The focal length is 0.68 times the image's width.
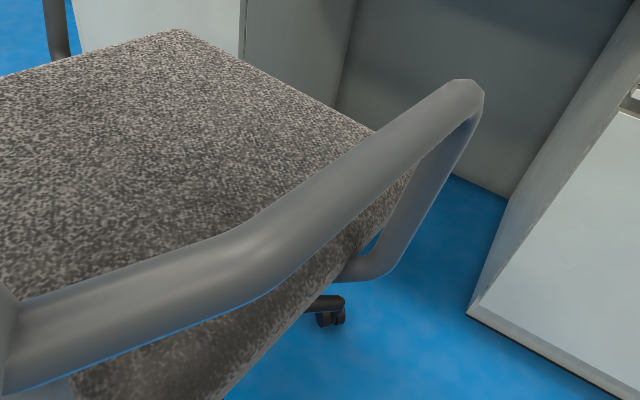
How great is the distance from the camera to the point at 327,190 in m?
0.181

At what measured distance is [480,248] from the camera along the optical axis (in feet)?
3.703

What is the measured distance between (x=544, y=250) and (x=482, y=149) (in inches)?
22.35

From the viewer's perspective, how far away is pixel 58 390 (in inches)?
6.16

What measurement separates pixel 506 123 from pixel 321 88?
0.515 m

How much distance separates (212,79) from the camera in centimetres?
59.9

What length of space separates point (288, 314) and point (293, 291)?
0.065ft

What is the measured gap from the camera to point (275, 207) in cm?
17.1

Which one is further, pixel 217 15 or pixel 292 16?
pixel 292 16

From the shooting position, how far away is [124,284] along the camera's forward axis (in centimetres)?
14.1

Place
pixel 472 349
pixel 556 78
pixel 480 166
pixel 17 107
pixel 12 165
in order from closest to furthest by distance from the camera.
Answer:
pixel 12 165 < pixel 17 107 < pixel 472 349 < pixel 556 78 < pixel 480 166

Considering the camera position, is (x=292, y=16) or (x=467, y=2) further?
(x=467, y=2)

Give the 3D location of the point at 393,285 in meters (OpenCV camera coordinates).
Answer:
(0.167, 0.194, 0.996)

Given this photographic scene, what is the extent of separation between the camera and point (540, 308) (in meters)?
0.802

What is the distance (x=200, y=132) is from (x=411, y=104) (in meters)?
0.895

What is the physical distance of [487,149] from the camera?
1238 millimetres

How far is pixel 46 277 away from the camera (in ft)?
1.129

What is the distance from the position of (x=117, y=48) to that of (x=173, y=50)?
2.95 inches

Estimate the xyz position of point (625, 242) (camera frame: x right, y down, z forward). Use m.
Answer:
(0.457, 0.064, 0.657)

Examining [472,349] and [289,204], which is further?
[472,349]

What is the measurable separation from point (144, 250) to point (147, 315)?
0.842ft

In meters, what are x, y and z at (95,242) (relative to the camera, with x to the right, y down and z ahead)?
(-0.192, 0.036, 0.376)

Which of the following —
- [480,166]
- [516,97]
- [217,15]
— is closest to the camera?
[217,15]
